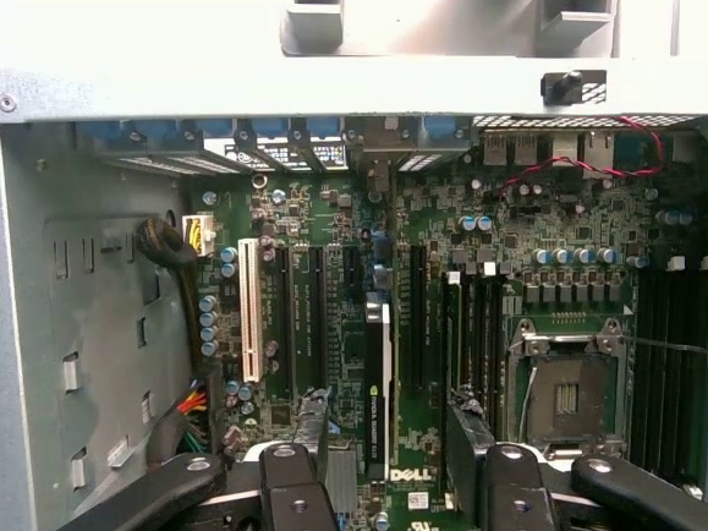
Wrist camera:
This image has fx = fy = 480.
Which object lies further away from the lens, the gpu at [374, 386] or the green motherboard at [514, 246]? That's the green motherboard.
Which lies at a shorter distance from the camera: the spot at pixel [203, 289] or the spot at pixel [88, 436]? The spot at pixel [88, 436], by the look of it.
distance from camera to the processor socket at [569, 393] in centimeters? 30.4 centimetres or so.
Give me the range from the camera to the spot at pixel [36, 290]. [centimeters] That's 16.4 centimetres.
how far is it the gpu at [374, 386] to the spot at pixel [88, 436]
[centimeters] It's about 12.3 centimetres.
